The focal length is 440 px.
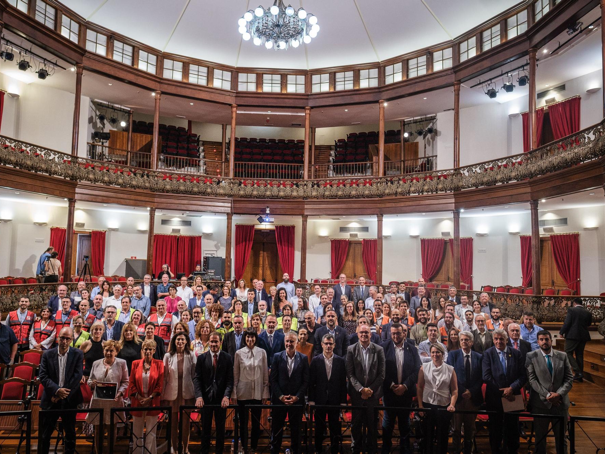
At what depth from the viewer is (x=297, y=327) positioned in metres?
6.84

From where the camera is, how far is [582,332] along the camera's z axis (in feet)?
24.8

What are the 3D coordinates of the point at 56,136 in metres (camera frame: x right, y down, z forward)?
(-7.89, -2.92, 14.01)

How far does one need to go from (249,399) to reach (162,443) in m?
1.21

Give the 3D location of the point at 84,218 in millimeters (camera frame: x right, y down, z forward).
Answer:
(-7461, -280, 14973)

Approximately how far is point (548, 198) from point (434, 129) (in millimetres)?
6430

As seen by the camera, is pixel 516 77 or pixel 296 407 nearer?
pixel 296 407

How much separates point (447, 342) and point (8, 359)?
19.4 feet

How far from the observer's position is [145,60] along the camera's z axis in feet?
47.3

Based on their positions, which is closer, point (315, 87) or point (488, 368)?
point (488, 368)

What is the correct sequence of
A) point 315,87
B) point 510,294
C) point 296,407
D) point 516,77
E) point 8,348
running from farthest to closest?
point 315,87 > point 516,77 > point 510,294 > point 8,348 > point 296,407

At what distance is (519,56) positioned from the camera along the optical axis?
1176cm

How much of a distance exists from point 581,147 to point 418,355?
6.70 metres

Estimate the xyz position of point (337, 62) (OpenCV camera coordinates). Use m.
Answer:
(1.27, -5.94, 16.05)

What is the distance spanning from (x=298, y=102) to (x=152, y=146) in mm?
5322

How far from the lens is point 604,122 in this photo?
8.23 meters

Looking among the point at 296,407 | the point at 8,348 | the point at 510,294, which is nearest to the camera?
the point at 296,407

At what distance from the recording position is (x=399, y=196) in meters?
14.0

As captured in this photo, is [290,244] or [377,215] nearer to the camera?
[377,215]

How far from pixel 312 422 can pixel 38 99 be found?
45.1 feet

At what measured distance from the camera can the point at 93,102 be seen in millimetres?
15699

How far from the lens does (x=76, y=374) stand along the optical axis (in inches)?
176

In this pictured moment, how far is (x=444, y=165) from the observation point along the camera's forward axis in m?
15.7
